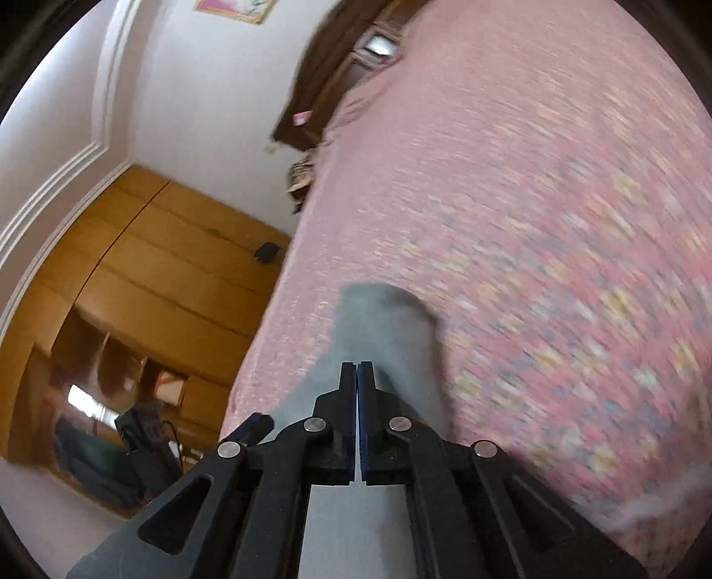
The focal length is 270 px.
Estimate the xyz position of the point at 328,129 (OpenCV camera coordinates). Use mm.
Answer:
(-199, -1085, 1536)

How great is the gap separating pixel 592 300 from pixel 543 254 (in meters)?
0.033

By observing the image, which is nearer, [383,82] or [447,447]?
[447,447]

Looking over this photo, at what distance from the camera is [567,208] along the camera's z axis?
89 mm

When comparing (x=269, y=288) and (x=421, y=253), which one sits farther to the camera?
(x=269, y=288)

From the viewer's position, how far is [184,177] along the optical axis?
7.610 ft

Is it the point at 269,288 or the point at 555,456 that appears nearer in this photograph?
the point at 555,456

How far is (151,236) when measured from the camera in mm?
1971

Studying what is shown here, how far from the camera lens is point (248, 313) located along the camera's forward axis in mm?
2292

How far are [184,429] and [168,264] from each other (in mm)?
1401

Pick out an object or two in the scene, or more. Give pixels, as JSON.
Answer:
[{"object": "pants", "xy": [382, 338]}]

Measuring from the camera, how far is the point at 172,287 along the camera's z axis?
1.936 m

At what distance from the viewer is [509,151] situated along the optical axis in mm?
135

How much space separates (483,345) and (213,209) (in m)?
3.004

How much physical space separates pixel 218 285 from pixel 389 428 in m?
2.478

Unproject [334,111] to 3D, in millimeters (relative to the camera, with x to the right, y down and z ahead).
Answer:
(-181, -1371, 1687)

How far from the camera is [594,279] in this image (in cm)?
7.0

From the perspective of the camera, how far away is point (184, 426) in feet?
5.595
